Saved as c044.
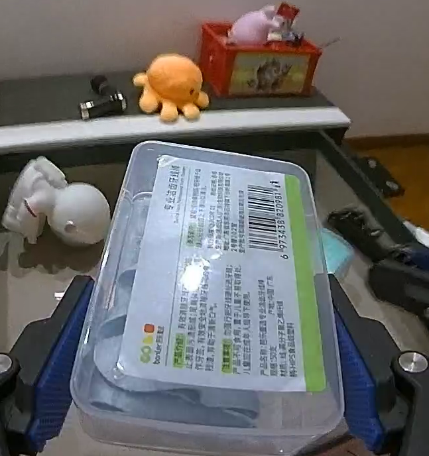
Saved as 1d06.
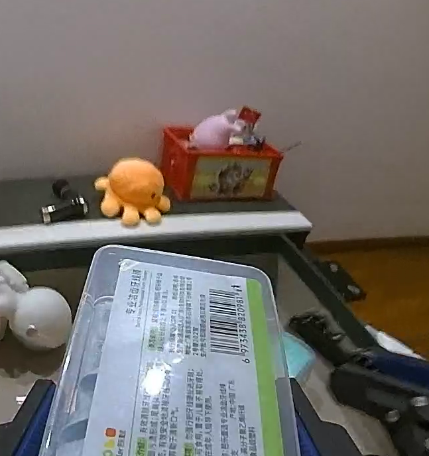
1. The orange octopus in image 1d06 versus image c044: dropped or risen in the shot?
dropped
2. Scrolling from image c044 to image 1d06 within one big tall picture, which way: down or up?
up
